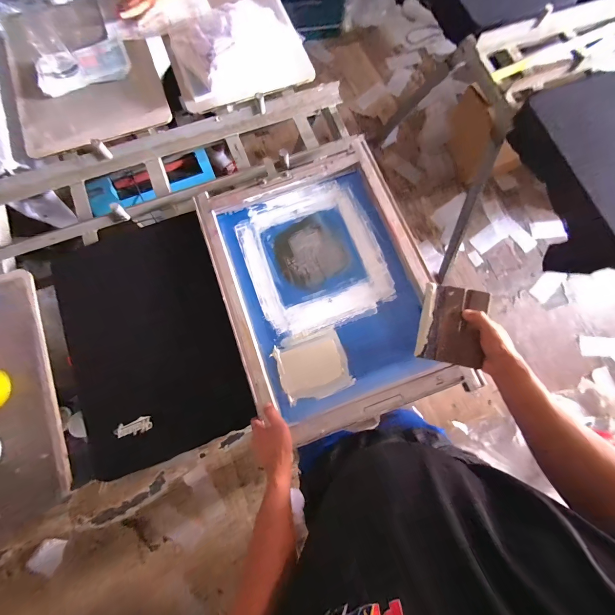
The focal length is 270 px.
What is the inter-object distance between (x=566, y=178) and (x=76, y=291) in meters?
1.435

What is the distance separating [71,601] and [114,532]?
10.58 inches

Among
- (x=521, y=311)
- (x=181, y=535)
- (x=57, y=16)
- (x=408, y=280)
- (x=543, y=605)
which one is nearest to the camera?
(x=543, y=605)

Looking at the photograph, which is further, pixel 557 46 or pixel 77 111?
pixel 557 46

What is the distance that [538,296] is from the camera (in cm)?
158.4

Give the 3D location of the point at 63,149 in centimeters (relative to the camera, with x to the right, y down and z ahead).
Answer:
(-69.1, -44.7, 77.0)

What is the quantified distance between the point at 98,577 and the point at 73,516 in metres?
0.283

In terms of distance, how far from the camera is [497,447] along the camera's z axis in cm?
93.4

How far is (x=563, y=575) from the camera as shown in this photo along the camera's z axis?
0.188 m

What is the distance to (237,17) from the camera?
2.572 feet

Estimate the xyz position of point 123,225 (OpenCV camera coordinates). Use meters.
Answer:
(-0.533, -0.239, 0.789)

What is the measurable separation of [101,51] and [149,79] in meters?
0.166

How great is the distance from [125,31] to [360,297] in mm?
1116

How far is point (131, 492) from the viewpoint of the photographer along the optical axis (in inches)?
51.01

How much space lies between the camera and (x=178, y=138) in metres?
0.839

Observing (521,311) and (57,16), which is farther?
(521,311)

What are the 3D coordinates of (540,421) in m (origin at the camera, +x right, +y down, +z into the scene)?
(0.357, 0.175, 0.416)

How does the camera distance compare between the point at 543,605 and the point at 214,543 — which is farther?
the point at 214,543

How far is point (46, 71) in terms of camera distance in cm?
80.0

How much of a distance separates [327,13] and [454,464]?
8.153ft

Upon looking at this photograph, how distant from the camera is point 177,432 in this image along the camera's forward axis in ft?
2.545

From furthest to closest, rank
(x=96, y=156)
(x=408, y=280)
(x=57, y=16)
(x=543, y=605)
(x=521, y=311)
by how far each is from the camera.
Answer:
(x=521, y=311)
(x=57, y=16)
(x=96, y=156)
(x=408, y=280)
(x=543, y=605)

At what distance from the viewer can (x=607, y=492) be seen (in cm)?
33.8
